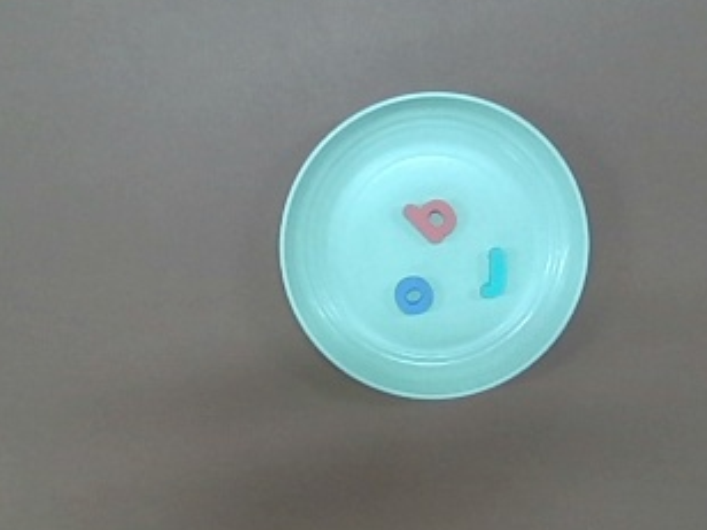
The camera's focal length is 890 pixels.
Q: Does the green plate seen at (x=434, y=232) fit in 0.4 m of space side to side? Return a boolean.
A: True
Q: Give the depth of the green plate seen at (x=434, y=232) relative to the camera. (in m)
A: 0.587 m.
